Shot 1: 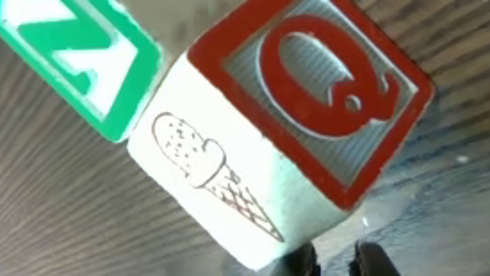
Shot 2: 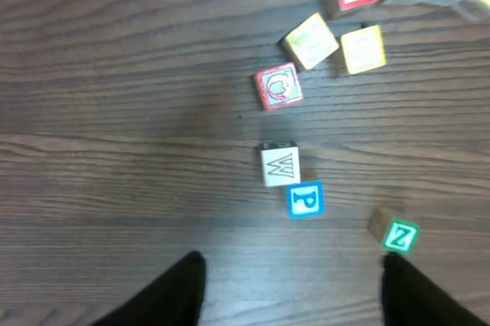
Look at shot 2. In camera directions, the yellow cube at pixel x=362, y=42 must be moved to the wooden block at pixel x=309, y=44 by 3.9 centimeters left, 0.3 centimeters down and 0.4 centimeters back.
